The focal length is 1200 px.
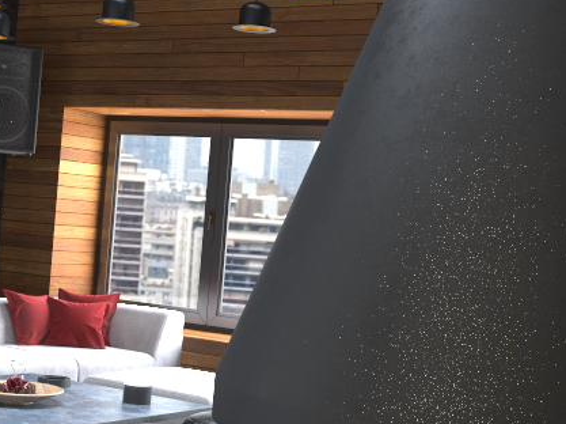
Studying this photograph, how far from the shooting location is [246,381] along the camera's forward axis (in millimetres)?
2237

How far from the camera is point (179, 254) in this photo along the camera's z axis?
8.14 meters

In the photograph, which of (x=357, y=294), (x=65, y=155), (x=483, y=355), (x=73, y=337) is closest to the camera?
(x=483, y=355)

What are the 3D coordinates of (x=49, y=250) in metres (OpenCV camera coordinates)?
(-1.59, 0.26, 8.13)

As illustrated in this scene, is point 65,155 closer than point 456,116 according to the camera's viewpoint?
No

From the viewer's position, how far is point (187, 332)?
306 inches

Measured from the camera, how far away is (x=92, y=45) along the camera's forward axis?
803 centimetres

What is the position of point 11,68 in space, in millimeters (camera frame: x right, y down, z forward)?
(-1748, -922, 7684)

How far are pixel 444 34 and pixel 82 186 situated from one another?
20.8 feet

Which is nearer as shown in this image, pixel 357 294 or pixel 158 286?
pixel 357 294

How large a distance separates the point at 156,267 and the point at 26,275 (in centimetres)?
90

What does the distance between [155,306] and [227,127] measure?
4.37 feet

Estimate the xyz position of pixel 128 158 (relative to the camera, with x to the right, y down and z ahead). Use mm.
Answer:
(-1088, -376, 8414)

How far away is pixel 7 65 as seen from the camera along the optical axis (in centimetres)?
779

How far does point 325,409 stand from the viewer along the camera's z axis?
2049 mm

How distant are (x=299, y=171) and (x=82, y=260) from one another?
1.76m

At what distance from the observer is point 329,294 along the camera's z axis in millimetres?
2153

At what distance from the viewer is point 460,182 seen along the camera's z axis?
6.88 ft

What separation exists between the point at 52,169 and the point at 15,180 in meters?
0.35

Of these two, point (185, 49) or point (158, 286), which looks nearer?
point (185, 49)

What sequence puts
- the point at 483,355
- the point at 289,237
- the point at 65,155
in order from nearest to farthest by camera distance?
1. the point at 483,355
2. the point at 289,237
3. the point at 65,155

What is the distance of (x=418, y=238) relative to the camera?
209 cm

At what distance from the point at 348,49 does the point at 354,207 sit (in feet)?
16.1
